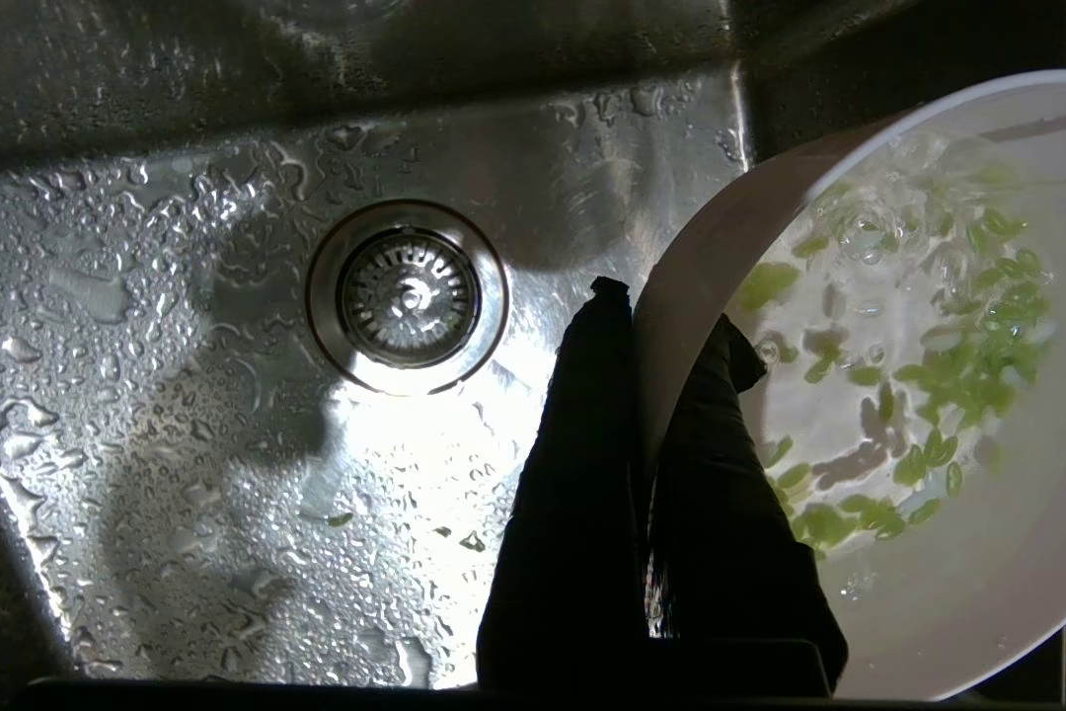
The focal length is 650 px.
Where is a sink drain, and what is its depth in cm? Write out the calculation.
Pixel: (406, 279)
Edges: (308, 297), (506, 297)
Apparent span = 506 - 308 = 198 px
True span: about 11.3 cm
Distance = focal length * true span / apparent span = 650 * 11.3 / 198 = 37.1 cm
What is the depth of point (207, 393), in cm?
35.8
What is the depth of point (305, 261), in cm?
35.7
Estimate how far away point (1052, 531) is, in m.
0.172
